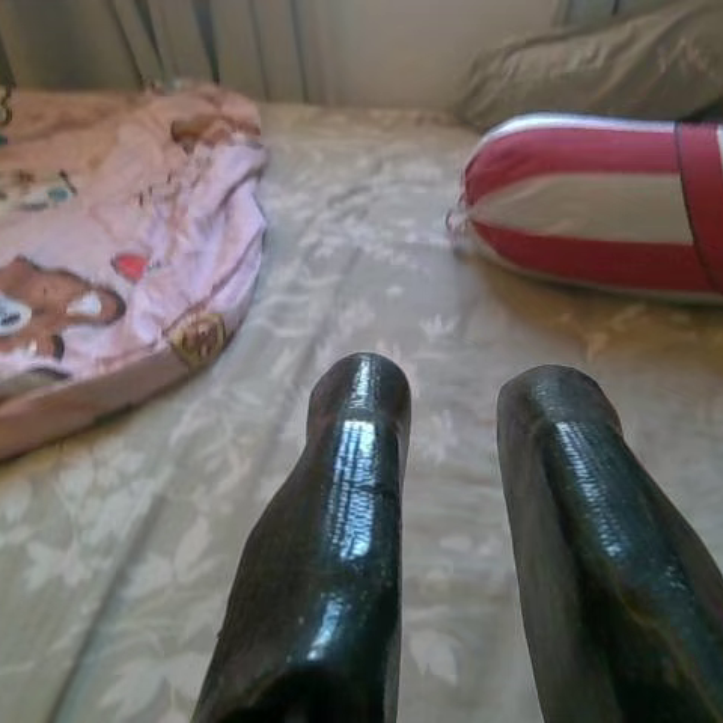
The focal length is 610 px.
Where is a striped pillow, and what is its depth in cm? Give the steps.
Location: (681, 211)
Edges: (675, 298), (676, 123)
Size in the image = √((676 − 675)² + (298 − 123)²) = 175 px
Physical size ≈ 20.0 cm
Depth = focal length × physical size / size in the image = 610 × 20.0 / 175 = 69.7 cm
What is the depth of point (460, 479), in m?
0.52
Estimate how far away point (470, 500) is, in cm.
50.4
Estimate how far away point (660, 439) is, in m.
0.57
